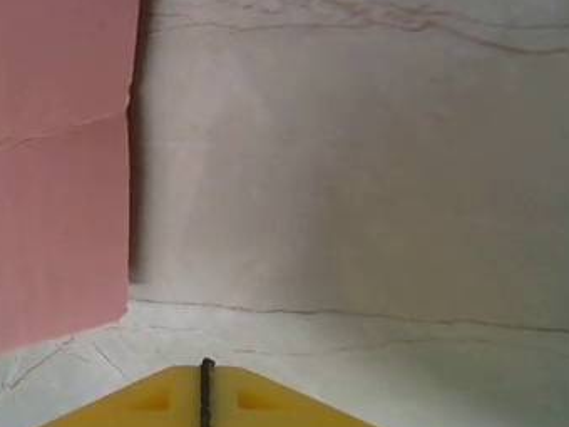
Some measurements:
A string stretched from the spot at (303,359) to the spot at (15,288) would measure 4.7 cm.
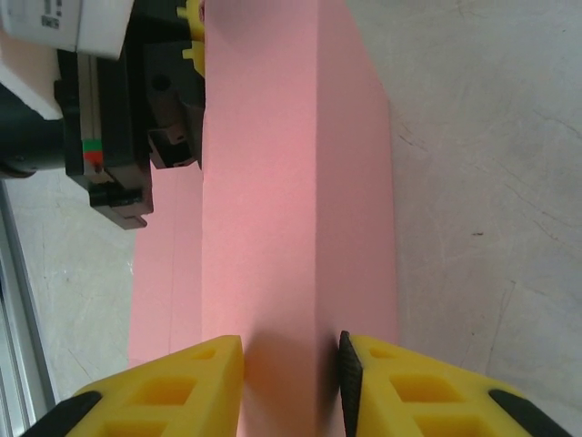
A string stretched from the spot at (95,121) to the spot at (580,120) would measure 18.1 cm.
